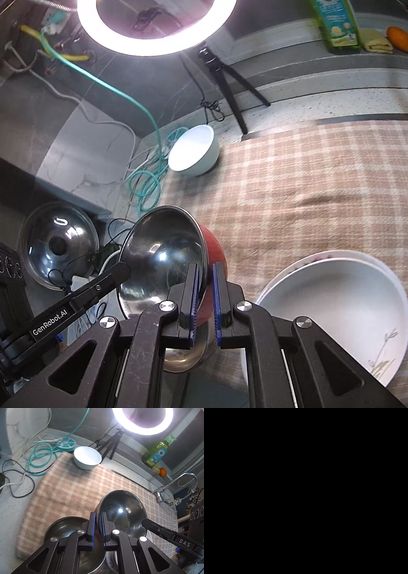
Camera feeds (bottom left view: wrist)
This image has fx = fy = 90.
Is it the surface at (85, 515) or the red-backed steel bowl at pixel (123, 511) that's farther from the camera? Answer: The surface at (85, 515) is further.
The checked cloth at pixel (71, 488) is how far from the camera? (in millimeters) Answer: It's about 285 millimeters away.
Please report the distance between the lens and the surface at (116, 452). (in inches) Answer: About 19.2 inches from the camera.
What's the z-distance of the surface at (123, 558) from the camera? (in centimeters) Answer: Approximately 4.7 centimeters.
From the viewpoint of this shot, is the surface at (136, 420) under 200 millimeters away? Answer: no
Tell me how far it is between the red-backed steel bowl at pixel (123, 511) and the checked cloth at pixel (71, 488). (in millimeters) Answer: roughly 189 millimeters
